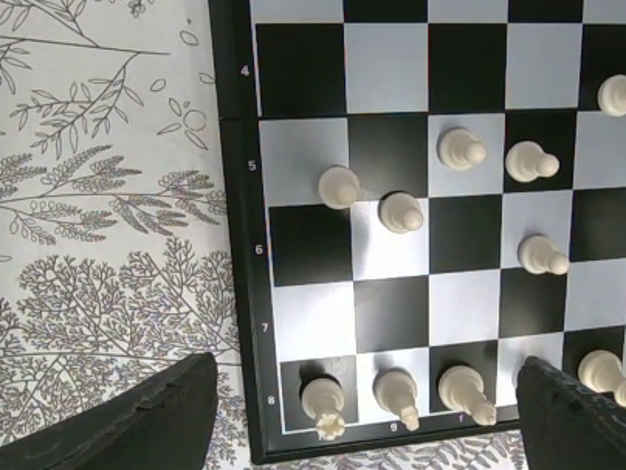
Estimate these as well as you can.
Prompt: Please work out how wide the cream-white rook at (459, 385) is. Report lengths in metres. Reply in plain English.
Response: Around 0.016 metres across.

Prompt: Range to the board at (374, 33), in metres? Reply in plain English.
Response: Depth: 0.220 metres.

